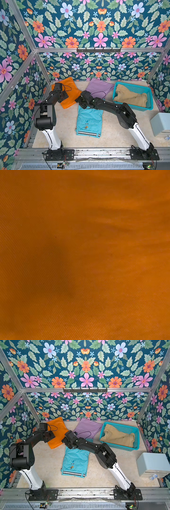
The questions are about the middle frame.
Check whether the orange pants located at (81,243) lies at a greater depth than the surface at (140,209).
No.

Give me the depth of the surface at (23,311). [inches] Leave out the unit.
4.3

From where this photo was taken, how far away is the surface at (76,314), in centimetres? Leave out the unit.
12.2

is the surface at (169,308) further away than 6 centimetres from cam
Yes.

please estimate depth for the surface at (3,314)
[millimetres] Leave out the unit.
105

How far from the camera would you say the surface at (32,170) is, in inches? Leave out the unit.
5.2

